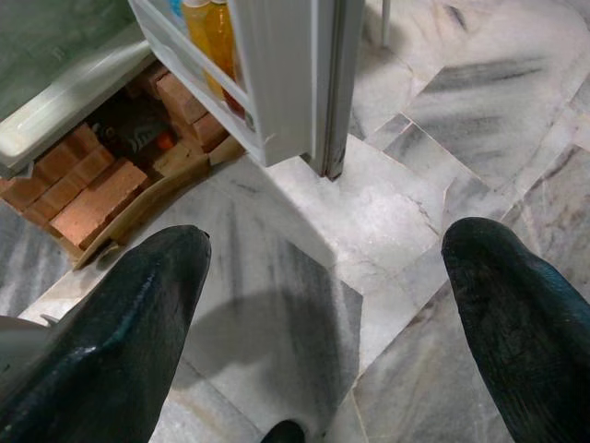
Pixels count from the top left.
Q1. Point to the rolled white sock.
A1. not in view

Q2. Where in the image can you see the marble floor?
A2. (305, 232)

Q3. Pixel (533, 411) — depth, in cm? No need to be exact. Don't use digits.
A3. seven centimetres

